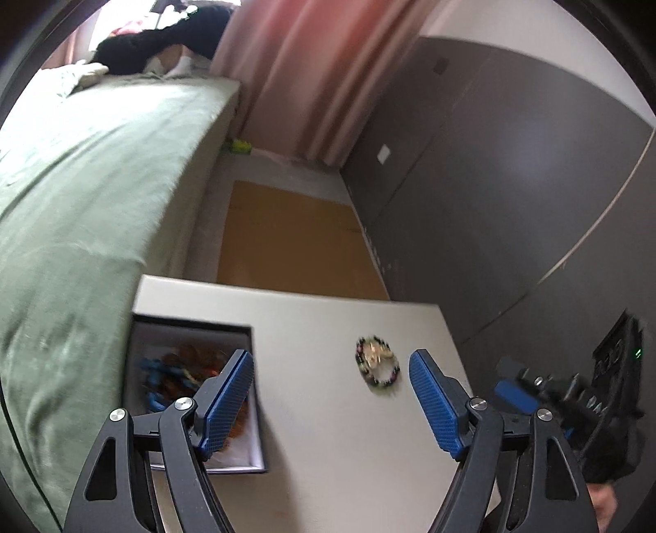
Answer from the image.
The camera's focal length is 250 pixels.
(1) Point to a dark wall, then give the depth in millimetres. Write None for anything that's not in the picture.
Solution: (512, 164), 564 mm
(2) Assess if the spot at pixel (178, 388) is at a larger distance from the camera than the spot at pixel (271, 284). Return a boolean.
Solution: false
(3) Can you see the black box? Return a boolean.
Solution: true
(4) Locate a white table and estimate the distance from the camera (millimetres). Write None for anything that's not in the picture.
Solution: (328, 451), 205 mm
(5) Locate the gold charm and estimate the distance from the camera (millimetres). Write None for anything that's not in the picture.
Solution: (374, 352), 297 mm
(6) What depth does the camera see the spot at pixel (187, 214) at?
Solution: 532 mm
